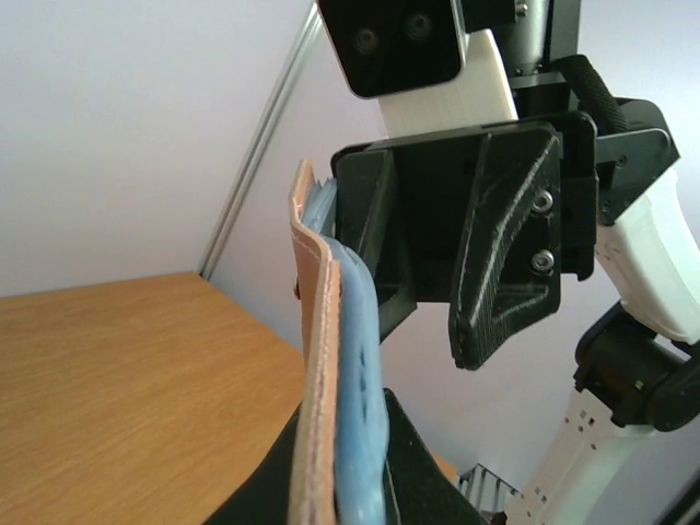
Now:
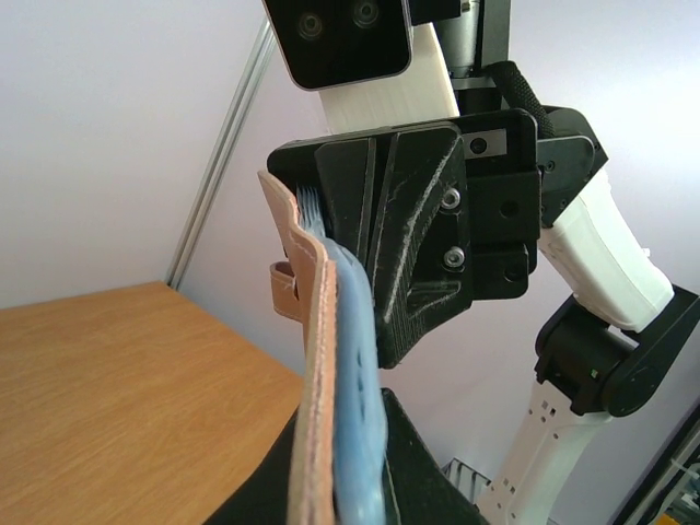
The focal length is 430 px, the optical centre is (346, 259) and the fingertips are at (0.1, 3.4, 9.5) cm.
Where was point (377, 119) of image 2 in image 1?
[434, 124]
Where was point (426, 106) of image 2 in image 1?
[482, 110]
